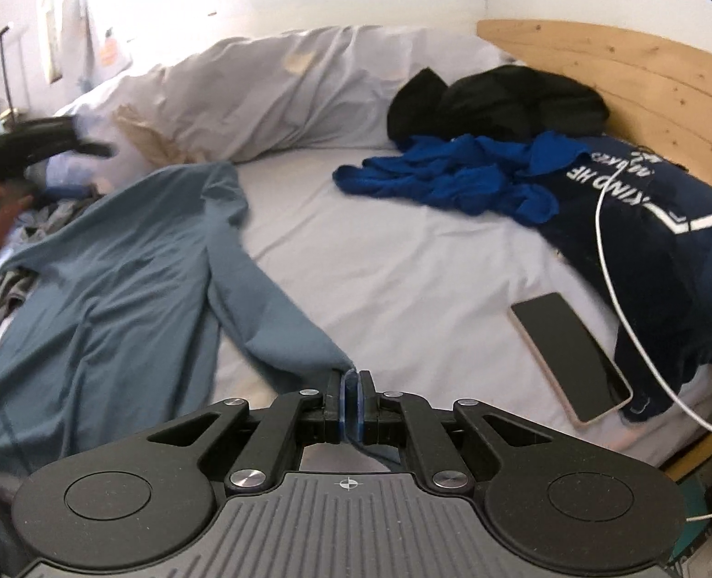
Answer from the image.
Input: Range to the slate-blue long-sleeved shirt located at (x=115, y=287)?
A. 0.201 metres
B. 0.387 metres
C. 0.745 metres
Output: B. 0.387 metres
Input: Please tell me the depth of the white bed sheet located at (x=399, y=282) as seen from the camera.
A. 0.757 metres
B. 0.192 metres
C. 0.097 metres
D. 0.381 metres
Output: D. 0.381 metres
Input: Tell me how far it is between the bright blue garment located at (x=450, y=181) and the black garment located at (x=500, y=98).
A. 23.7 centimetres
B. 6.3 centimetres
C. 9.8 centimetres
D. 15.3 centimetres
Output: A. 23.7 centimetres
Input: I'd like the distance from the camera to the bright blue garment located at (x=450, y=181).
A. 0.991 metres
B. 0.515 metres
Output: B. 0.515 metres
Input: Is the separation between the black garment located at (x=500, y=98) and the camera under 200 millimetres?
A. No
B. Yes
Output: A. No
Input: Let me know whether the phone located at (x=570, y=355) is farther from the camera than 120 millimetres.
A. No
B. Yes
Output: B. Yes
